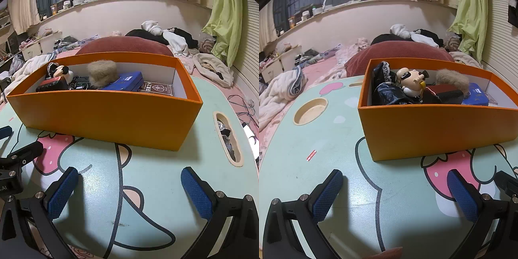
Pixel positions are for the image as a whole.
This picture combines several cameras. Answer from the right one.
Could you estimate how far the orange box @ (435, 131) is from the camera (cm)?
That's 9.5 centimetres.
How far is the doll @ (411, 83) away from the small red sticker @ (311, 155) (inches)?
The distance is about 6.1 inches.
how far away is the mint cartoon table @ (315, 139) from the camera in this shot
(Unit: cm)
Maybe 14.7 centimetres.
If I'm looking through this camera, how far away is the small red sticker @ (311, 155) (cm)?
That's 13.0 centimetres.
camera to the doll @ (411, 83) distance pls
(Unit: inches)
It's 5.8 inches away.
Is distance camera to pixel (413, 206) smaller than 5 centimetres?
No.
